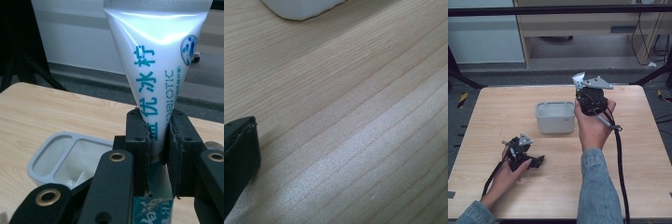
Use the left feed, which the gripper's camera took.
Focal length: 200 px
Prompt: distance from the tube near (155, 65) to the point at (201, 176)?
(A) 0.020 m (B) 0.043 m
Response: (B)

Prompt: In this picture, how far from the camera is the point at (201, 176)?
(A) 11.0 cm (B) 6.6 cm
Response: (B)

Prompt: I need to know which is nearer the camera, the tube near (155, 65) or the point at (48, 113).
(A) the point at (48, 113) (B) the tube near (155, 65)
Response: (B)

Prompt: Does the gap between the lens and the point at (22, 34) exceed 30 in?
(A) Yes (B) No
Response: (A)

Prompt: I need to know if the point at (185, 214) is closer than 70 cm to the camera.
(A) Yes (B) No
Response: (A)

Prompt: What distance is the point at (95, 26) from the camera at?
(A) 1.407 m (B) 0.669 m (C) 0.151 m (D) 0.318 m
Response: (A)

